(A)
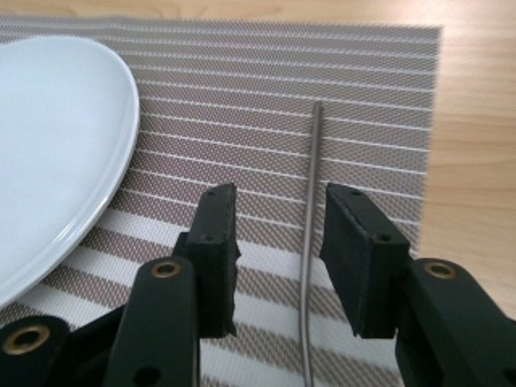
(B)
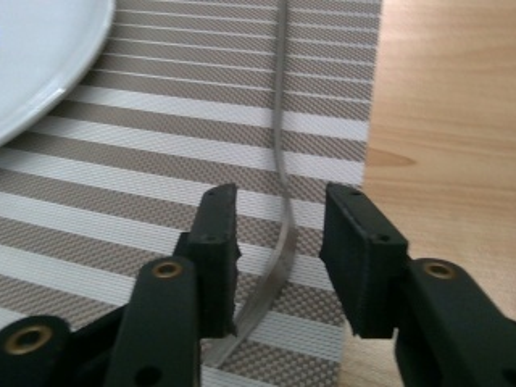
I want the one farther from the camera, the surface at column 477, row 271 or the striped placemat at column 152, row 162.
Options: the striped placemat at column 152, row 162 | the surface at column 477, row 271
the striped placemat at column 152, row 162
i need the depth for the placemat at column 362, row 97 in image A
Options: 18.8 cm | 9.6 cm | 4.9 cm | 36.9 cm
18.8 cm
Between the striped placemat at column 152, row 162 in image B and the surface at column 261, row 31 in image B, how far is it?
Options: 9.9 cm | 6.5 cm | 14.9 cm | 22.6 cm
9.9 cm
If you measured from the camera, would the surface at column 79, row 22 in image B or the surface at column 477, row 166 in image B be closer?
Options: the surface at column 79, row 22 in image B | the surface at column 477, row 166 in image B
the surface at column 477, row 166 in image B
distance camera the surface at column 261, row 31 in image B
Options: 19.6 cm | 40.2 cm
19.6 cm
